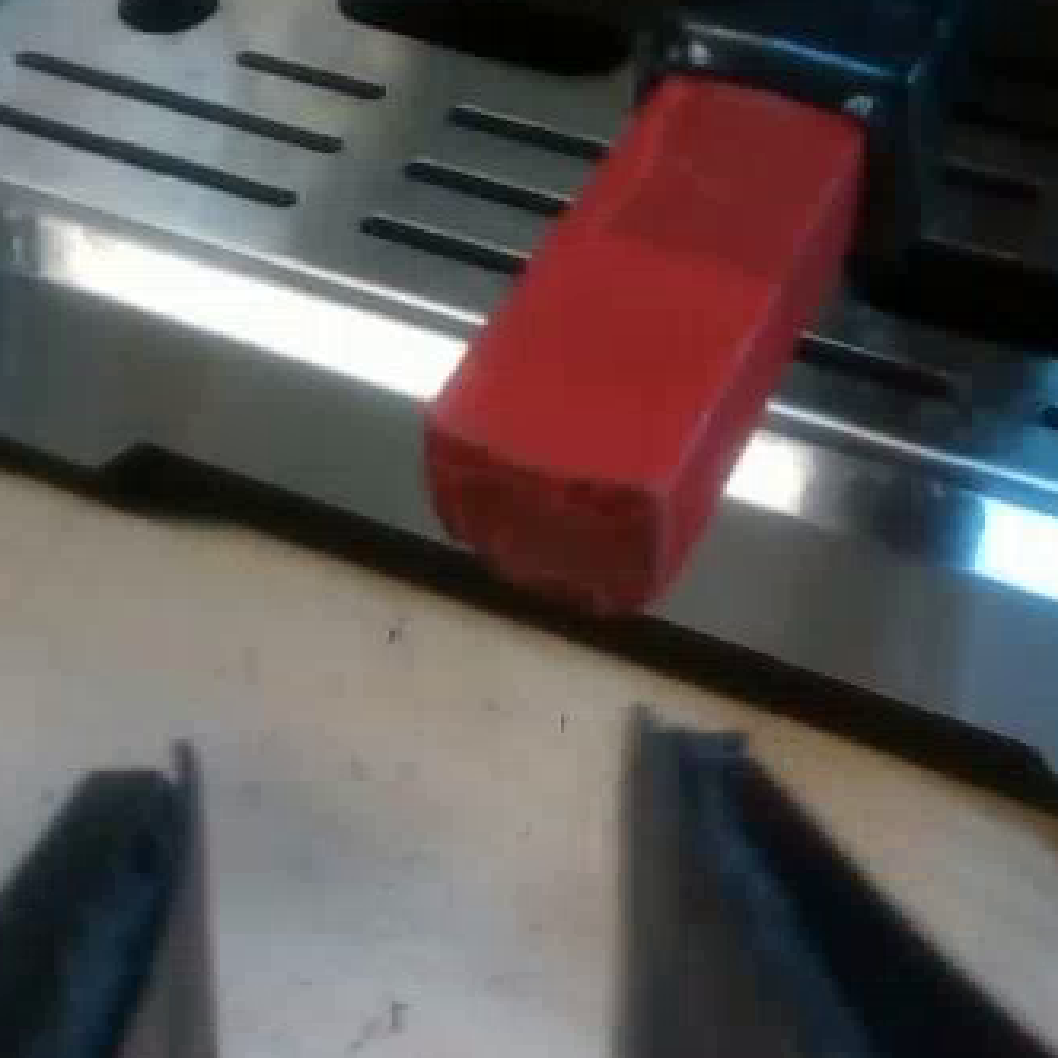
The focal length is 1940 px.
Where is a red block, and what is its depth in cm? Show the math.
Pixel: (597, 419)
Endpoints: (530, 269), (766, 394)
Size in the image = √((766 − 530)² + (394 − 269)²) = 267 px
True size ≈ 2.4 cm
Depth = focal length × true size / size in the image = 1940 × 2.4 / 267 = 17.4 cm
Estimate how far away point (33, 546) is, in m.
0.357
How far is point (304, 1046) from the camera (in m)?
0.285
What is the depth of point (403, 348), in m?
0.307
